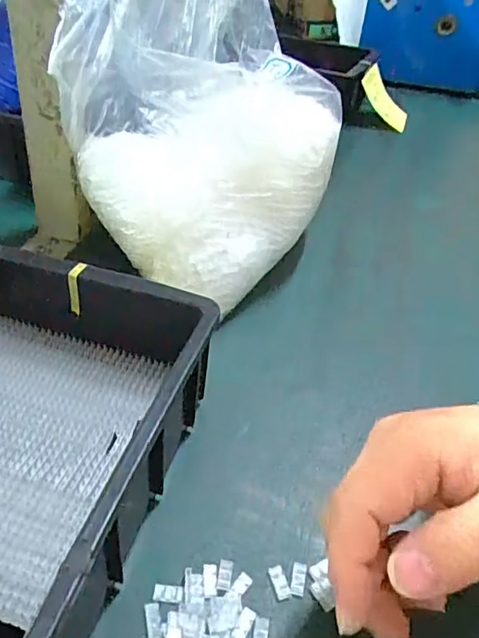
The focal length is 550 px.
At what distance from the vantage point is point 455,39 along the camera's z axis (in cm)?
109.0

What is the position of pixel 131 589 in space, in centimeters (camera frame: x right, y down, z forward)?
(-5.6, 13.8, 29.3)

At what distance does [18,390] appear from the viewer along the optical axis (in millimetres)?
347

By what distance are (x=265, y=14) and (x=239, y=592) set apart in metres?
0.442

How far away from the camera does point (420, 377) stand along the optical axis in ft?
3.962

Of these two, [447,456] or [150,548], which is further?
[150,548]

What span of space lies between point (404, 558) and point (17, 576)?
17.4 cm

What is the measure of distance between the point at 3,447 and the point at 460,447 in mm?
240

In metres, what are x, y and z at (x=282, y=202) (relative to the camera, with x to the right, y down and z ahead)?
(0.036, -0.098, 0.461)

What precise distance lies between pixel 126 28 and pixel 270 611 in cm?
44.4

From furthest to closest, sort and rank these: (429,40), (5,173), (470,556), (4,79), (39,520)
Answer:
1. (429,40)
2. (5,173)
3. (4,79)
4. (39,520)
5. (470,556)

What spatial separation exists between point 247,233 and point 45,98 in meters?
0.218

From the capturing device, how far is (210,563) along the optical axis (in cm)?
30.8

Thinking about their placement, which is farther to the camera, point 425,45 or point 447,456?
point 425,45

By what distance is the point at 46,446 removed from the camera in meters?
0.322

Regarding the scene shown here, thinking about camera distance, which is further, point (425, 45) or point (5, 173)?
point (425, 45)

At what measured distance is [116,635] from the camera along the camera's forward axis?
276 millimetres

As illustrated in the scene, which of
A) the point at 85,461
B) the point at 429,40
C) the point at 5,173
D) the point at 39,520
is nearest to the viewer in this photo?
the point at 39,520

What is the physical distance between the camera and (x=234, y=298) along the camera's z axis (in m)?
0.458

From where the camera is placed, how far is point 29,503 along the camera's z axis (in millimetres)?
292

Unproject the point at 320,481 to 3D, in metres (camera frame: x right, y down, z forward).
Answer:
(0.049, 0.100, 0.357)

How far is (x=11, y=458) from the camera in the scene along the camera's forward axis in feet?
1.022

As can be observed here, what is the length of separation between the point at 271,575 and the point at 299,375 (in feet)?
0.555
